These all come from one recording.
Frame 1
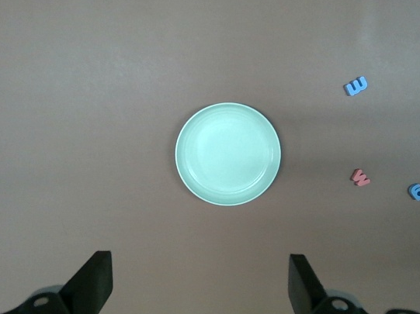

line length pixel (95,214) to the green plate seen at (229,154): 30.1 centimetres
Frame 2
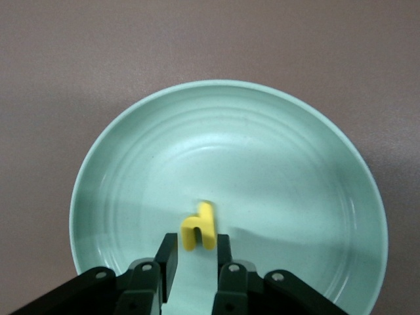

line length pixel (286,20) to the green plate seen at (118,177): 15.6 centimetres
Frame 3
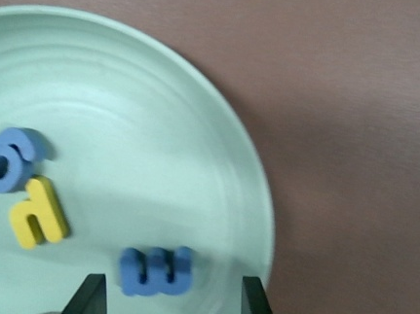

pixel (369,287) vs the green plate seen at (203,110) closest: the green plate seen at (203,110)
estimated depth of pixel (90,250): 19.5 centimetres
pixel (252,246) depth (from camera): 17.5 centimetres
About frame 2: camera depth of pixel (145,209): 18.7 centimetres
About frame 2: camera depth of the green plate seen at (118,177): 18.2 centimetres
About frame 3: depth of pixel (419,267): 20.4 centimetres
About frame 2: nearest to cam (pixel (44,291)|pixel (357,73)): pixel (357,73)
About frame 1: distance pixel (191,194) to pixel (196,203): 2.1 centimetres
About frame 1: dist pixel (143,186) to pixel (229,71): 28.3 centimetres
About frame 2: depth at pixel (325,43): 16.3 centimetres
